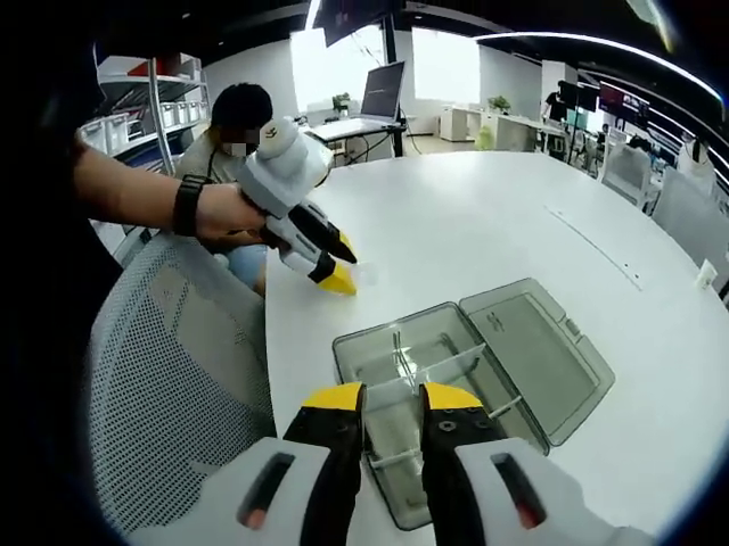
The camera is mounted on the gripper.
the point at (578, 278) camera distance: 28.4 cm
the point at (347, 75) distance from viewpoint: 308.8 cm
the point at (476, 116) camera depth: 353.3 cm
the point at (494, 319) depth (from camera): 22.3 cm
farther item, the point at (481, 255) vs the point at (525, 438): the point at (481, 255)
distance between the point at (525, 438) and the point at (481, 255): 26.0 cm
